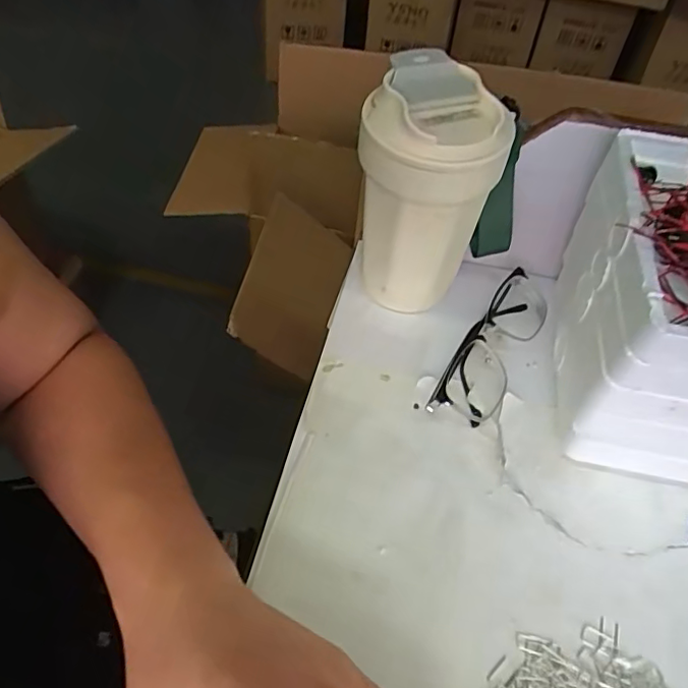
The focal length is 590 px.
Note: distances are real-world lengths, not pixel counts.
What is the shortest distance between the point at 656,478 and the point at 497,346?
12.8 cm

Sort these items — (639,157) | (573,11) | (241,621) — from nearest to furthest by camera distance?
(241,621) < (639,157) < (573,11)

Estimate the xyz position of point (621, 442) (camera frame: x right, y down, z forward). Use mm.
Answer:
(158, 56, 334)

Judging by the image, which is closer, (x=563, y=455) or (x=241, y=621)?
(x=241, y=621)

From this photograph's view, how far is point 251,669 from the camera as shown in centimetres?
22.2

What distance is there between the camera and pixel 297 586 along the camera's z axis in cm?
30.1

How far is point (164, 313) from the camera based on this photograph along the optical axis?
143.1 centimetres

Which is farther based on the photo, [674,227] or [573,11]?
[573,11]

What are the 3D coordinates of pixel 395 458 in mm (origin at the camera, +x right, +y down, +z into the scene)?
(31, 69, 357)

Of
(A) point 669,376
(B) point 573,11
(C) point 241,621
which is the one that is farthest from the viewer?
(B) point 573,11

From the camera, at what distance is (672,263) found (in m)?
0.302

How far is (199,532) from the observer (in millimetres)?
284

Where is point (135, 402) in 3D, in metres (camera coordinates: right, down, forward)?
(-0.123, 0.035, 0.349)

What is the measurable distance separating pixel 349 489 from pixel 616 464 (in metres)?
0.161

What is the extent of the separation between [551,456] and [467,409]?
5.8cm

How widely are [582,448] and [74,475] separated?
285mm

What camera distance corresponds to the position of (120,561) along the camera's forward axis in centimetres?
25.7

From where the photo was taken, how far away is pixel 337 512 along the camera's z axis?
332mm

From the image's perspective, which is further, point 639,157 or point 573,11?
point 573,11

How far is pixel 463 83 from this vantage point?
1.129 ft

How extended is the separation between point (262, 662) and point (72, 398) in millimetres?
180

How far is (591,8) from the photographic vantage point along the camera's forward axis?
2.203m

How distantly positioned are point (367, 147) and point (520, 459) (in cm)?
20.8
